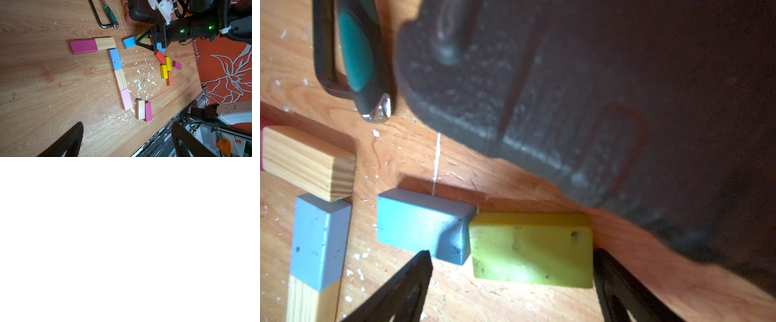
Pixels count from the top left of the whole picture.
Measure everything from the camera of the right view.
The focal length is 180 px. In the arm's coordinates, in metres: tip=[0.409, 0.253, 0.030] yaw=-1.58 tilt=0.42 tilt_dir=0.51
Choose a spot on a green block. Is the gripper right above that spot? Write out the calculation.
Green block: at (530, 251)
Going straight down, the gripper lands at: (513, 260)
Offset right in the image ≈ 0.009 m
Offset up in the image ≈ 0.006 m
Image right, in the arm's axes = (cos(yaw), sin(yaw)) = (cos(-1.58), sin(-1.58)) = (-0.009, -1.000)
Image up, in the arm's axes = (-sin(yaw), cos(yaw)) = (1.000, -0.009)
Move = offset right × image right + offset up × image up = 0.009 × (-0.009, -1.000) + 0.006 × (1.000, -0.009) = (0.006, -0.009) m
Goal = tip + move = (0.409, 0.253) + (0.006, -0.009) = (0.415, 0.244) m
Distance to move = √(0.006² + (-0.009)²) = 0.011 m
Lined up (within 0.02 m)? 0.011 < 0.02, so yes
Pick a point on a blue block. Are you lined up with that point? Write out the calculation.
Blue block: at (416, 219)
Going straight down, the gripper lands at: (513, 260)
Offset right in the image ≈ -0.057 m
Offset up in the image ≈ 0.015 m
Image right, in the arm's axes = (cos(yaw), sin(yaw)) = (cos(-1.58), sin(-1.58)) = (-0.009, -1.000)
Image up, in the arm's axes = (-sin(yaw), cos(yaw)) = (1.000, -0.009)
Move = offset right × image right + offset up × image up = -0.057 × (-0.009, -1.000) + 0.015 × (1.000, -0.009) = (0.016, 0.057) m
Goal = tip + move = (0.409, 0.253) + (0.016, 0.057) = (0.425, 0.310) m
Distance to move = √(0.016² + 0.057²) = 0.059 m
Lined up (within 0.02 m)? 0.059 ≥ 0.02, so no
